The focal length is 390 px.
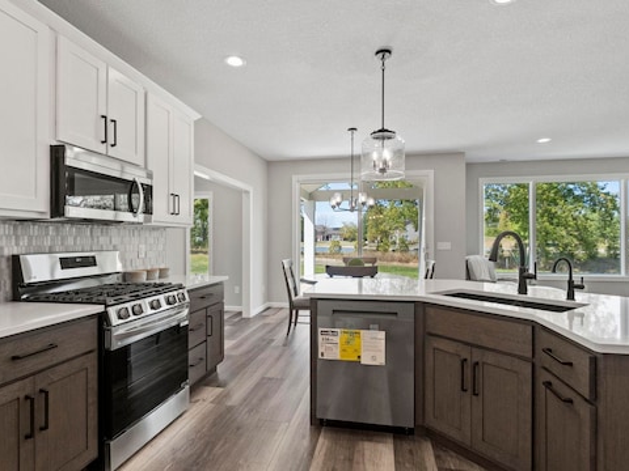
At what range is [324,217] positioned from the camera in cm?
703

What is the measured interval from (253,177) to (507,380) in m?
4.89

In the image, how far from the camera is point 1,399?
147 centimetres

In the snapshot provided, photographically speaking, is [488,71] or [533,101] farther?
[533,101]

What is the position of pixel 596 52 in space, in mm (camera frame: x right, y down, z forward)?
(2095, -1357, 2939)

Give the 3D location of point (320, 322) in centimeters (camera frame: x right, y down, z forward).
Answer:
(4, 56, 251)

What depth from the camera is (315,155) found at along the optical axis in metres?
6.39

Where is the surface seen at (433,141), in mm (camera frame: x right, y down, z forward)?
(1677, -1327, 5585)

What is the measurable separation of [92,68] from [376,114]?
113 inches

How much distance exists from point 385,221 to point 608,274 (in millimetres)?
3906

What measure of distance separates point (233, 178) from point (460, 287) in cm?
350

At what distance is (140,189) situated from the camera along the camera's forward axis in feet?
8.57

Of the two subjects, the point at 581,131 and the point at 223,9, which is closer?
the point at 223,9

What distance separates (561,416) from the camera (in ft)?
5.35

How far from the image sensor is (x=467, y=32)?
260 cm

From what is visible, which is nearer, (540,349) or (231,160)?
(540,349)

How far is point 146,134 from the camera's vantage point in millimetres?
2782

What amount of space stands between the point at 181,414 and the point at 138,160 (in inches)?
69.6

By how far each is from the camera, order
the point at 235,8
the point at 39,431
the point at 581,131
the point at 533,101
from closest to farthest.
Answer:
1. the point at 39,431
2. the point at 235,8
3. the point at 533,101
4. the point at 581,131

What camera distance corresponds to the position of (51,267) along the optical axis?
2.31m

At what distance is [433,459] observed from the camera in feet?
7.13

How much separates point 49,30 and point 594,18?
124 inches

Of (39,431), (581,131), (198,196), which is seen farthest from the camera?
(198,196)
